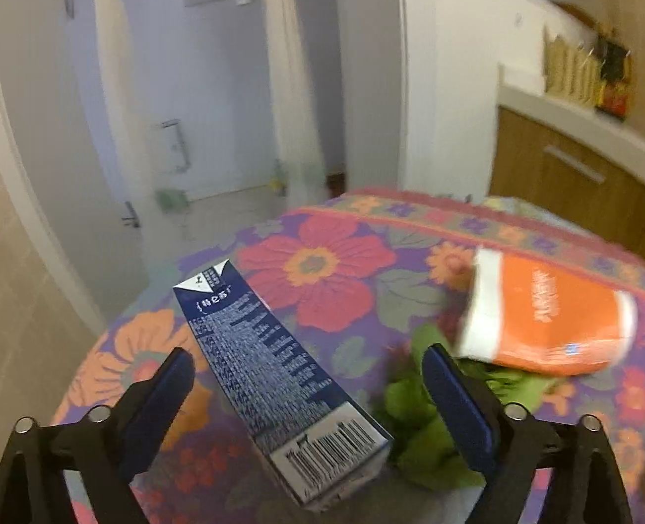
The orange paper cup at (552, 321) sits 13.5 centimetres from the camera.
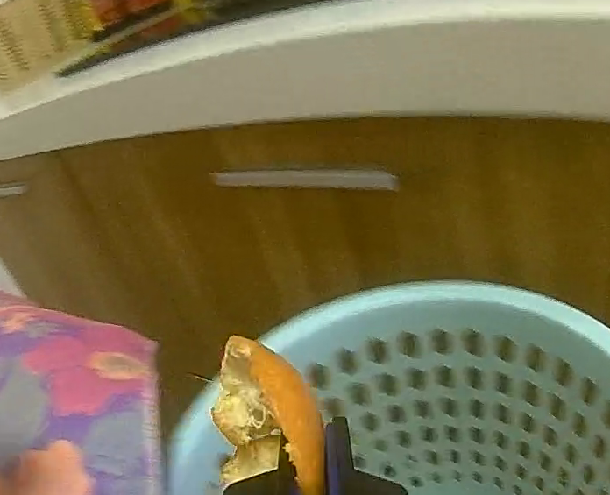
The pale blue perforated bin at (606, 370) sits 24.1 centimetres from the camera.
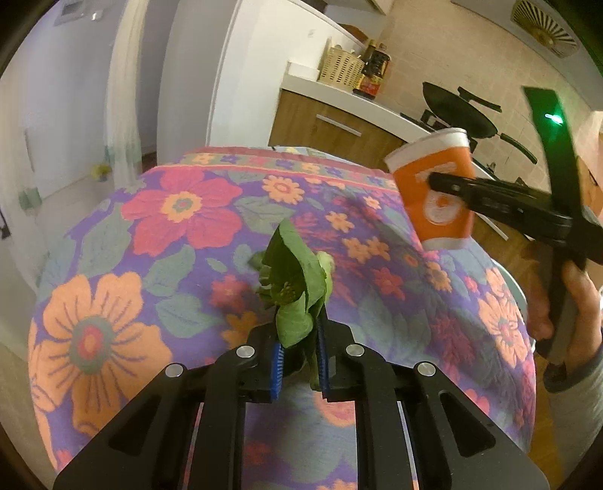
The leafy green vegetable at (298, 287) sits 10.0 centimetres from the camera.
